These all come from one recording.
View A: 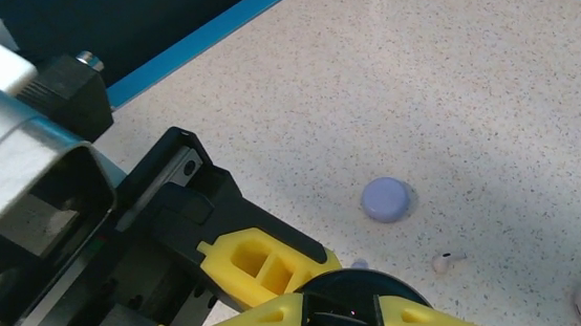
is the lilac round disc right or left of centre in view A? right
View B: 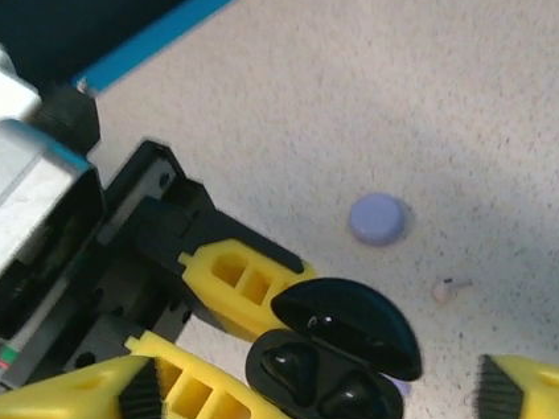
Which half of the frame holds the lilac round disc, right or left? right
